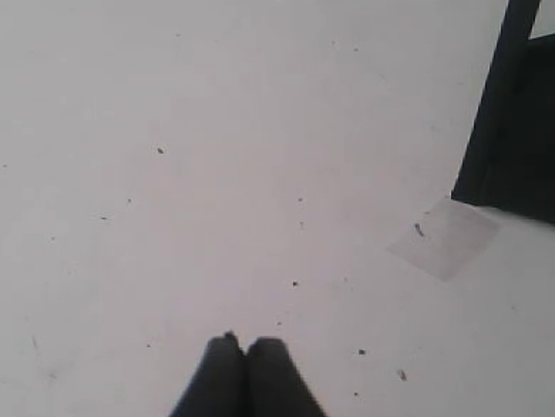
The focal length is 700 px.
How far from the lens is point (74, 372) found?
0.272 metres

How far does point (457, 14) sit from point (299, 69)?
11.7 cm

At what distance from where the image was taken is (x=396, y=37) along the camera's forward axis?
0.443 meters

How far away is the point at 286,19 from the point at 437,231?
0.193 m

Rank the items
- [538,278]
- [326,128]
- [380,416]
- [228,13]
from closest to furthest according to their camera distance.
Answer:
[380,416] < [538,278] < [326,128] < [228,13]

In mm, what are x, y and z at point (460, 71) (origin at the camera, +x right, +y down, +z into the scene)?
(108, -81, 423)

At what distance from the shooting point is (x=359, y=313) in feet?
0.980

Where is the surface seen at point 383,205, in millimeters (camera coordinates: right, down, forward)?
(52, -1, 346)

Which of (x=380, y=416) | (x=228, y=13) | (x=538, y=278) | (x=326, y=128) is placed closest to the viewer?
(x=380, y=416)

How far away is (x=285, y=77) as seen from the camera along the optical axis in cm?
41.5

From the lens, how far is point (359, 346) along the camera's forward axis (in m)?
0.287

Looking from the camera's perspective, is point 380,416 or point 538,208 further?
point 538,208

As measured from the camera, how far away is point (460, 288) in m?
0.310

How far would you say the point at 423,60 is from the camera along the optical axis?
0.428m

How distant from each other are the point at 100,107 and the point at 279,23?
0.134 meters

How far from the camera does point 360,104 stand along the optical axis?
15.72 inches

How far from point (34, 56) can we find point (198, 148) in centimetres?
13.5

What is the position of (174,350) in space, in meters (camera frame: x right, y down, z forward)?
(-0.042, 0.058, 0.282)

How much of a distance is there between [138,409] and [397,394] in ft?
0.321

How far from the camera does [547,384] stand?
10.89 inches

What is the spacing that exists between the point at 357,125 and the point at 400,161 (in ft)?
0.112

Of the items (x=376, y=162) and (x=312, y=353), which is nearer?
(x=312, y=353)

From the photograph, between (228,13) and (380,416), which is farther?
(228,13)
